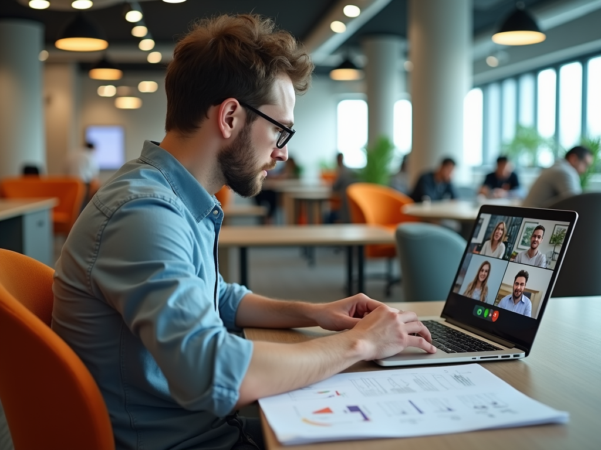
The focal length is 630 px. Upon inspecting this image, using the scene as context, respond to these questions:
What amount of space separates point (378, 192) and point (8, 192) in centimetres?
410

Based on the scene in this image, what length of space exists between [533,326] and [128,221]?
709 mm

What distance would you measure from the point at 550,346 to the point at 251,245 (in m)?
1.95

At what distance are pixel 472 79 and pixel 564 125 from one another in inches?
146

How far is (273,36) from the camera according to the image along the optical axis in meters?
1.19

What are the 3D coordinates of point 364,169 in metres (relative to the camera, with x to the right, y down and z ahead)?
(0.84, -0.74, 8.30)

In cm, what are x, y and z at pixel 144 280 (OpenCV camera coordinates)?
(-22, 8, 88)

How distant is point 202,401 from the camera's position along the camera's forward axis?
2.77 feet

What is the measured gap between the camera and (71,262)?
39.8 inches

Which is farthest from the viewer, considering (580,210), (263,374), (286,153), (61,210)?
(61,210)

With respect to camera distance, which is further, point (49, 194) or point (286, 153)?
point (49, 194)

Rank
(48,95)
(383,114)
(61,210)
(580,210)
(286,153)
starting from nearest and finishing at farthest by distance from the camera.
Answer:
1. (286,153)
2. (580,210)
3. (61,210)
4. (383,114)
5. (48,95)

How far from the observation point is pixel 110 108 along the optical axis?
53.3ft

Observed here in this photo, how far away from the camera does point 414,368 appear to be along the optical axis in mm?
1025

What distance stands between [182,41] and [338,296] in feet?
14.5

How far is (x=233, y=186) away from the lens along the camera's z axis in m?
1.20

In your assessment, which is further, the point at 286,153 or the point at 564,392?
the point at 286,153

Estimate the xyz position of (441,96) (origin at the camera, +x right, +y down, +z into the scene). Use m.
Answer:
(1.71, -1.57, 7.64)

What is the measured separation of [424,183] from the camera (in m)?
6.58

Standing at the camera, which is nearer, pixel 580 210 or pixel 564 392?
pixel 564 392

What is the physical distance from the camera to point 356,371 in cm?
103

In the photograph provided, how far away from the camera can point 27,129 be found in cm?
1024

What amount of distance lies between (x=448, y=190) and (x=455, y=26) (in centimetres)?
226
